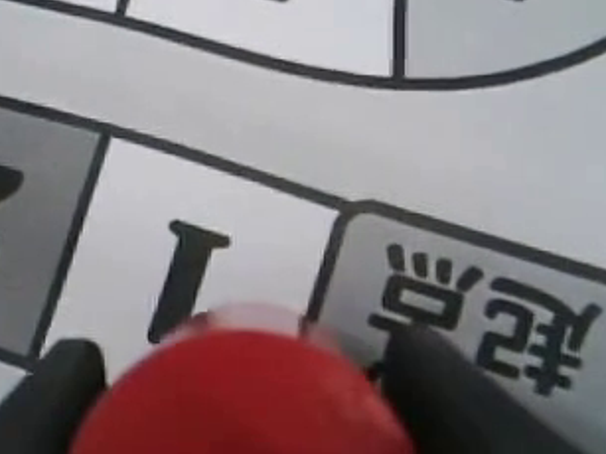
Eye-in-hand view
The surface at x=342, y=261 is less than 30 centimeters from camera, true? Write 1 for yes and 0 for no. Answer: 1
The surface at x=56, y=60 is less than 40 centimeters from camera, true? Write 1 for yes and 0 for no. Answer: 1
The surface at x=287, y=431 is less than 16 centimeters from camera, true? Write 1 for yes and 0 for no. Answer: 1
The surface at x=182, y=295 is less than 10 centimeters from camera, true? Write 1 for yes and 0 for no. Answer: 0
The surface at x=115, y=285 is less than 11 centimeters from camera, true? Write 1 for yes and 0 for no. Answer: 0
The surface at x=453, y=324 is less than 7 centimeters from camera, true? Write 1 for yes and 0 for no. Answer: 0
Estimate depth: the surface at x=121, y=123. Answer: about 18.1 centimeters
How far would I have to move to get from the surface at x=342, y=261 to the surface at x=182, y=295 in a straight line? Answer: about 3.0 centimeters
